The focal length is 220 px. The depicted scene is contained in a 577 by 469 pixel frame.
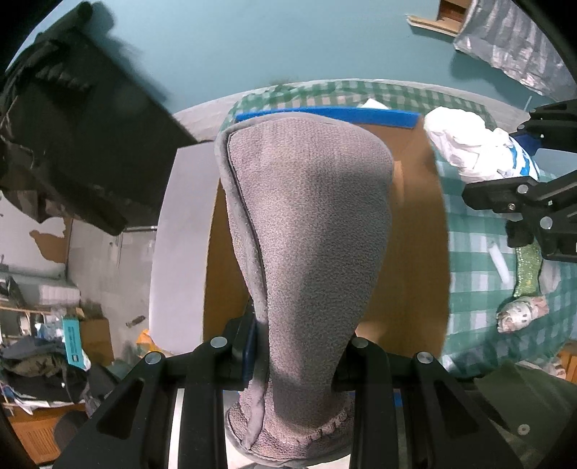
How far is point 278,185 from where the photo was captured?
92 mm

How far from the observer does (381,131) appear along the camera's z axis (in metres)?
0.225

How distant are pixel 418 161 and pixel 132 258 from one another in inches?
61.68

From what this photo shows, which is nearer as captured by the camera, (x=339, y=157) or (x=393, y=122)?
(x=339, y=157)

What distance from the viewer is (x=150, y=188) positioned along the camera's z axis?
73.3 centimetres

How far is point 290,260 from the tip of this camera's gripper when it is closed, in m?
0.058

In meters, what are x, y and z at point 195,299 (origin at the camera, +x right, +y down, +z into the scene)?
(-0.141, 0.087, 0.312)

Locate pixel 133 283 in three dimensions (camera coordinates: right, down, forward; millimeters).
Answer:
(-1017, 266, 1185)

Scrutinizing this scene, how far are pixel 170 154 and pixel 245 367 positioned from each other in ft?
3.335

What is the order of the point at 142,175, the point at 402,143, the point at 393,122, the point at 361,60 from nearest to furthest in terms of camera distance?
the point at 393,122 → the point at 402,143 → the point at 361,60 → the point at 142,175

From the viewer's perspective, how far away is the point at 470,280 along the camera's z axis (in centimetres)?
23.3

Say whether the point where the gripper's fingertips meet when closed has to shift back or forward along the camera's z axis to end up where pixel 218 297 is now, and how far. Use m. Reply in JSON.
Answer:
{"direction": "forward", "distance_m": 0.090}

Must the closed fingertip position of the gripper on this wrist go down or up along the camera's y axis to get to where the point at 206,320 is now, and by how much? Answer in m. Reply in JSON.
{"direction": "down", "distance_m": 0.042}

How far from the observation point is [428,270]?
189 millimetres

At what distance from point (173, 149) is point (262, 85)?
1.595ft

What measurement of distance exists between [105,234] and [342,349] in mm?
1942

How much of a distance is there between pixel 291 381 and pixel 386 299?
226mm

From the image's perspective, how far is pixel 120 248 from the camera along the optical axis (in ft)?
4.145

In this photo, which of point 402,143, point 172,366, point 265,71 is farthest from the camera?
point 265,71

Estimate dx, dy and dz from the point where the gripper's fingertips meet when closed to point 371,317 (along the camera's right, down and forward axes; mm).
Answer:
(108, 60, 125)

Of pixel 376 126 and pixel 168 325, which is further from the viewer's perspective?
pixel 168 325

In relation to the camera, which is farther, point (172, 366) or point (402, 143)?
point (402, 143)

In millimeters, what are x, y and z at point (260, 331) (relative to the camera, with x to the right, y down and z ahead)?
(-11, 38, 89)

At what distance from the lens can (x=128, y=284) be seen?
1.193 meters

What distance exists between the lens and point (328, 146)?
0.327ft

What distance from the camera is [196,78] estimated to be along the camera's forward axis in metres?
0.624

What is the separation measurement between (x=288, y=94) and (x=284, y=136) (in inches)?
31.25
